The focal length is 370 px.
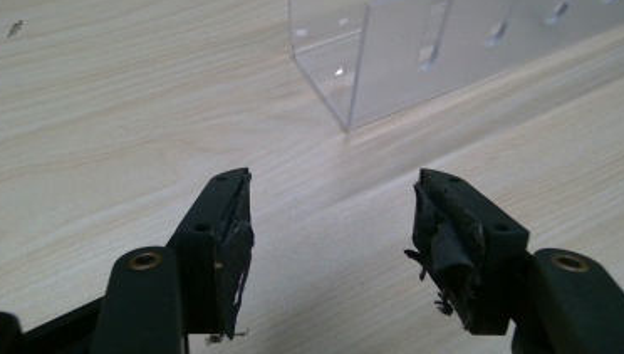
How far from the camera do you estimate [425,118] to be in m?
0.191

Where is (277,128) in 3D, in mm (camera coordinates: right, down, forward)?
(-18, -25, 186)

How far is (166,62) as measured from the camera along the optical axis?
0.691 ft

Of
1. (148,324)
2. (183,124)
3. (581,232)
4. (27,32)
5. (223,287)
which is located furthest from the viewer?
(27,32)

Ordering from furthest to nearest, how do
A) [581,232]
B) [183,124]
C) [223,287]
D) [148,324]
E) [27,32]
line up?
[27,32]
[183,124]
[581,232]
[223,287]
[148,324]

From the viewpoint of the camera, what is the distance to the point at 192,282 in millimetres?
73

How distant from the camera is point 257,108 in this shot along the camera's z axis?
19.3 cm

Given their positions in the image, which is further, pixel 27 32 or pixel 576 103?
pixel 27 32

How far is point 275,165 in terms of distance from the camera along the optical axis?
174 millimetres

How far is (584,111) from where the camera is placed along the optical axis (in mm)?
196

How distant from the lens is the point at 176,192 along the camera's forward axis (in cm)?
16.5

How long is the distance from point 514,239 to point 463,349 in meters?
0.081

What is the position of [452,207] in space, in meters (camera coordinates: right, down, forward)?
(0.033, 0.007, 0.086)

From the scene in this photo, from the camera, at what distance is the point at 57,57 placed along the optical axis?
8.32 inches

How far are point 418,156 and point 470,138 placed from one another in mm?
30

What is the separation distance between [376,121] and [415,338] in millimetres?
104

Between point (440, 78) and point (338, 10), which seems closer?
point (440, 78)

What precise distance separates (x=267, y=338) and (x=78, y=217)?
0.099 metres

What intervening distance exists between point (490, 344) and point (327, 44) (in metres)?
0.173

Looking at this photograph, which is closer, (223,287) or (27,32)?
(223,287)

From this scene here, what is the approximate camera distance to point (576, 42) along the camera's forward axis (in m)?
0.222

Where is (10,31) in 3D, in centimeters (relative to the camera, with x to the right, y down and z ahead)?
(-18.9, -9.2, 22.4)
